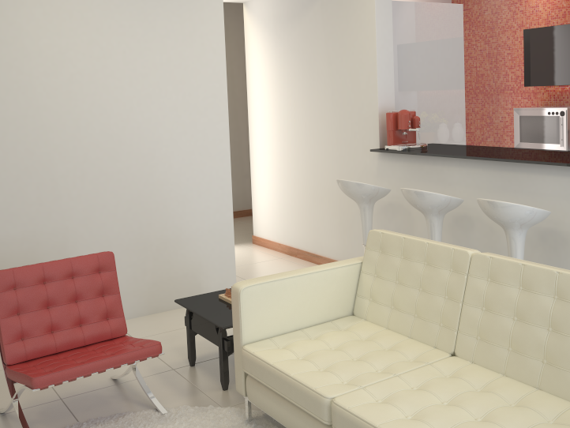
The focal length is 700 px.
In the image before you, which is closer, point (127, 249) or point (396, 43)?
point (127, 249)

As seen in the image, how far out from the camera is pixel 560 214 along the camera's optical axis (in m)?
4.56

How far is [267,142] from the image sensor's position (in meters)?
7.65

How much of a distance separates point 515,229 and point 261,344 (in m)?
1.80

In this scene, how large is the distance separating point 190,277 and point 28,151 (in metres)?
1.66

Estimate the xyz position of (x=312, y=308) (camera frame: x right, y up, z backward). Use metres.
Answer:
(0.15, -0.51, -3.89)

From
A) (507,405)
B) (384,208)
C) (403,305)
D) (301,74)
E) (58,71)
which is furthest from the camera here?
(301,74)

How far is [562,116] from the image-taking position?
24.4 feet

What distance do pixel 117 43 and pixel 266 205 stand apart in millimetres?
3039

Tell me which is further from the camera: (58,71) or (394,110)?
(394,110)

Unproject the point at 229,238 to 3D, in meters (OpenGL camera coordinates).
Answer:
(-0.47, -0.21, -6.00)

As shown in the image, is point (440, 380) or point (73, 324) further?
point (73, 324)

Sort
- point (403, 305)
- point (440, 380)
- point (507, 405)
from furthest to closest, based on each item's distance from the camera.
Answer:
point (403, 305) → point (440, 380) → point (507, 405)

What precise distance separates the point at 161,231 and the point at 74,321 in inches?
65.8

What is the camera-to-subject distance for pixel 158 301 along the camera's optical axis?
5.72 m

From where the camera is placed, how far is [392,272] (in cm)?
381

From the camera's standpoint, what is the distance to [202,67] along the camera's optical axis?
5.66 m

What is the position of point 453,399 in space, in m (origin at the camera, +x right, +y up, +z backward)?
(0.69, -0.76, -2.95)

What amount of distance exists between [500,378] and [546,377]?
0.21m

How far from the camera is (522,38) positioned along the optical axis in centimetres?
830

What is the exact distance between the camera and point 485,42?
8781 mm

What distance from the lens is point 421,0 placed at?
350 inches

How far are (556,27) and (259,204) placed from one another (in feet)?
12.6
